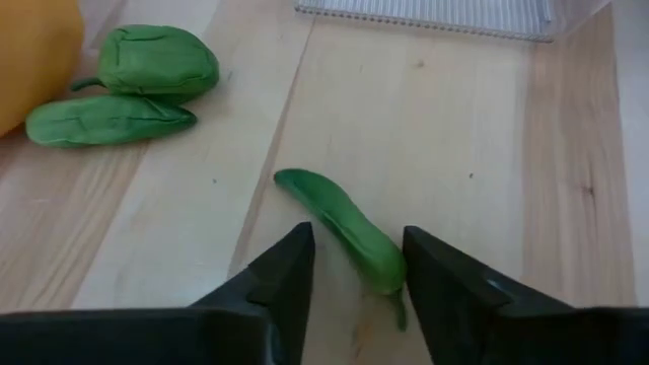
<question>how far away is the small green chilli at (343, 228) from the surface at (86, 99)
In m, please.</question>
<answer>0.095 m.</answer>
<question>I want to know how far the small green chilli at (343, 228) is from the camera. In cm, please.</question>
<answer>9.8 cm.</answer>
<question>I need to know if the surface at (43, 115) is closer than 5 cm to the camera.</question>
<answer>No.</answer>
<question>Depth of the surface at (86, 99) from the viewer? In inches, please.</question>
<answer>4.3 in.</answer>
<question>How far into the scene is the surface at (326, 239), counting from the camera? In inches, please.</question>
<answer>4.2 in.</answer>
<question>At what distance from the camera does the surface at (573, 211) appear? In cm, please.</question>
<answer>11.2 cm.</answer>
